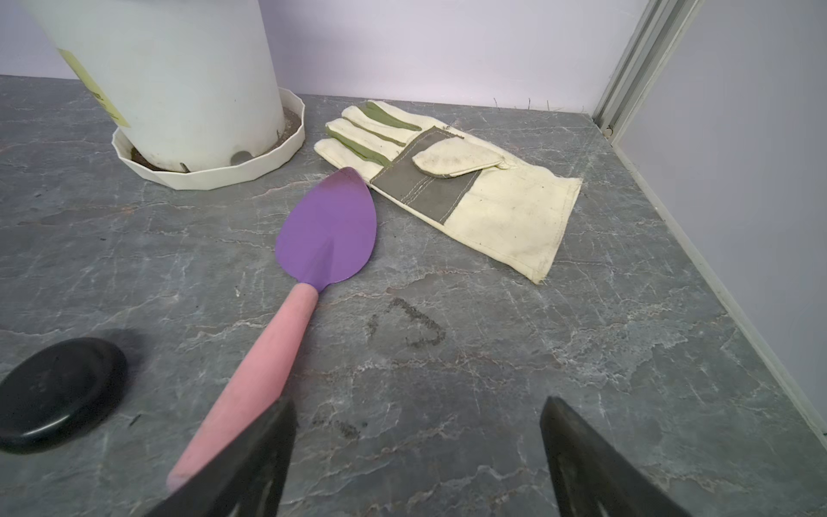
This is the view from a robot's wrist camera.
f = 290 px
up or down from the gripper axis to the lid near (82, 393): down
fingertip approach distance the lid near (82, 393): 3 cm
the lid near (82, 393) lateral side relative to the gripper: left
